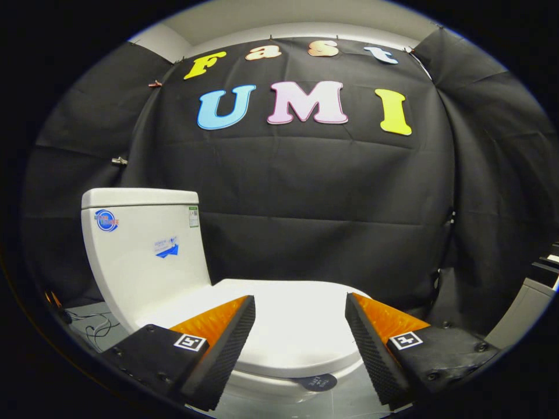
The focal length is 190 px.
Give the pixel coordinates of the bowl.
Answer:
(273,387)

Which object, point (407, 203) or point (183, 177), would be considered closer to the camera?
point (407, 203)

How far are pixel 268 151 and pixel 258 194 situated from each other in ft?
0.689

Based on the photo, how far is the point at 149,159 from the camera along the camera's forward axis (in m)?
0.888

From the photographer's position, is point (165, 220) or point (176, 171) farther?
point (176, 171)

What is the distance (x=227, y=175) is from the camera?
80.5cm

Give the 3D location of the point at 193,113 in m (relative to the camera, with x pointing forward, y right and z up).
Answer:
(0.832, -0.479, 0.590)

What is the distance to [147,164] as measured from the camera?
893 millimetres

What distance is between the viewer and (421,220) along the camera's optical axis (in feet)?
2.206

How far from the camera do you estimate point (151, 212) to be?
1.207 ft

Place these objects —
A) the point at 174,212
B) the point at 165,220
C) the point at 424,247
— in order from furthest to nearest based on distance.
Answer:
the point at 424,247
the point at 174,212
the point at 165,220

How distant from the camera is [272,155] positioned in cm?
76.9

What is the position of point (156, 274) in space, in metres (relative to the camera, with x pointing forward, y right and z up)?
(0.351, -0.291, -0.167)

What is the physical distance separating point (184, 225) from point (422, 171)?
0.945 metres

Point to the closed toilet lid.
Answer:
(296, 326)

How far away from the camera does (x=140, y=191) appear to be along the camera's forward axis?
33.5 centimetres

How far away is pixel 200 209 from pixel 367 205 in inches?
28.77

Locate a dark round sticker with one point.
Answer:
[317, 382]

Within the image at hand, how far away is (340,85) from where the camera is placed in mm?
700

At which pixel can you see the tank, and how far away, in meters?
(145,256), 0.332 meters

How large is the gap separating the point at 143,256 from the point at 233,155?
61.5cm
